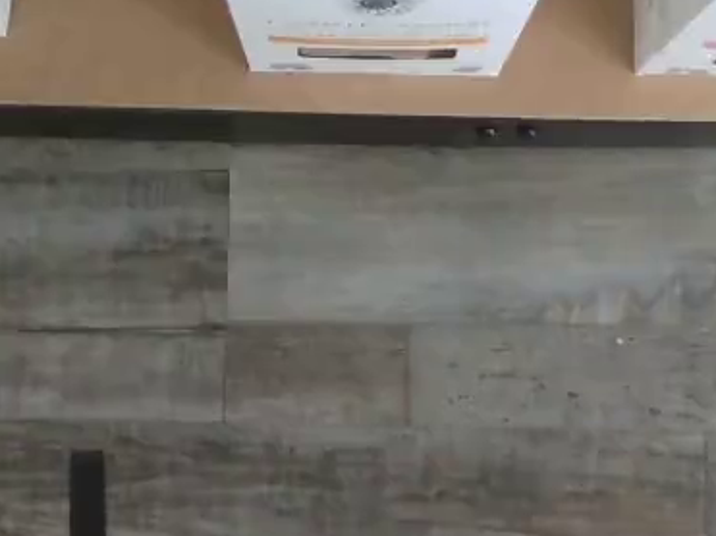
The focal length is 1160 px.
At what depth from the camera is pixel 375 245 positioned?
2.040 ft

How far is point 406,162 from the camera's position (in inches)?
24.70

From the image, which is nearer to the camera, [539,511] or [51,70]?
[51,70]

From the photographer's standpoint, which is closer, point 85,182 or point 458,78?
point 458,78

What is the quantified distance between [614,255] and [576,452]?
10.5cm

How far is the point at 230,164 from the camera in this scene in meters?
0.626

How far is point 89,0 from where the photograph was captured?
557 millimetres

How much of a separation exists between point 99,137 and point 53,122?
3.6 centimetres

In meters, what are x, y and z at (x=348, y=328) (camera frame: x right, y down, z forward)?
(-0.005, 0.032, 0.617)

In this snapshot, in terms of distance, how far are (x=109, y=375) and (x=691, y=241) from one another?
315 mm

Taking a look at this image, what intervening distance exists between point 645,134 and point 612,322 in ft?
0.327

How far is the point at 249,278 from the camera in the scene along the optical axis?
61.9 cm

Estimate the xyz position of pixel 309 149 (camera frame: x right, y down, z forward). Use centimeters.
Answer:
(-2.6, -6.4, 62.8)

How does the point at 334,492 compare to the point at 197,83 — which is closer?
the point at 197,83

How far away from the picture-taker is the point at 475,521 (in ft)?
1.991

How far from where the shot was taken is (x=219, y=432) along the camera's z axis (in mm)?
610

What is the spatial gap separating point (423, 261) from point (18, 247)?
219 mm

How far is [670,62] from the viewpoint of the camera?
53.4 centimetres

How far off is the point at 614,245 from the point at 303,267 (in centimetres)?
16.4

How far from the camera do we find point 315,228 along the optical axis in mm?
623

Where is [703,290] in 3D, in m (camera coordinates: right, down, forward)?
(0.179, 0.011, 0.620)
